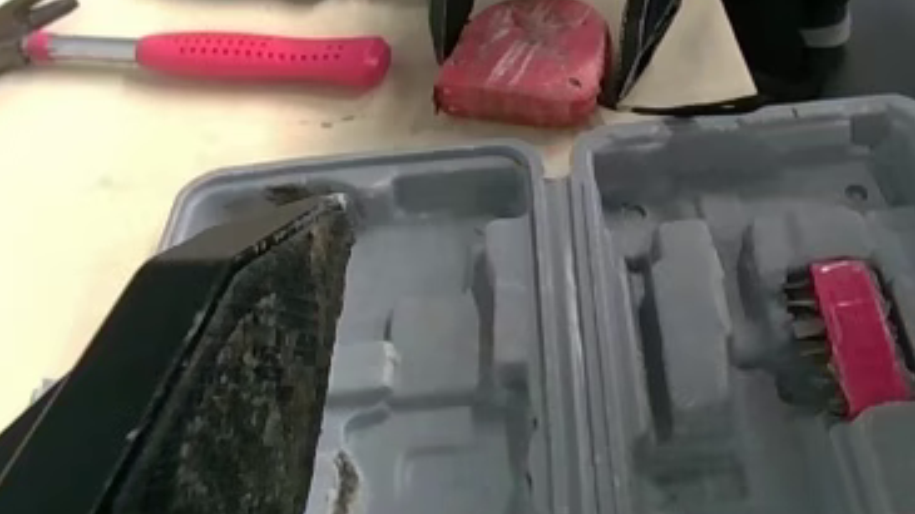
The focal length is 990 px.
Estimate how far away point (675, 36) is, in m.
0.37
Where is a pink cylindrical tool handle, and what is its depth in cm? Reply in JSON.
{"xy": [201, 56], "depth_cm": 36.7}
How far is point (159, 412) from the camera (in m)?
0.06
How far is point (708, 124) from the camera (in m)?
0.31
